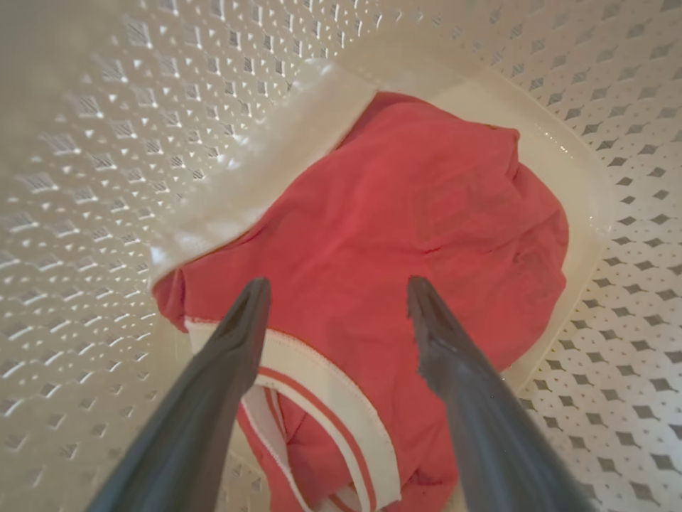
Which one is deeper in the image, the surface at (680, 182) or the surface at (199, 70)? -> Checking the surface at (199, 70) against the surface at (680, 182), the farther from the camera turns out to be the surface at (680, 182).
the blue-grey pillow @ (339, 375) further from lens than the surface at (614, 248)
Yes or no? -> The camera can't see the blue-grey pillow from here.
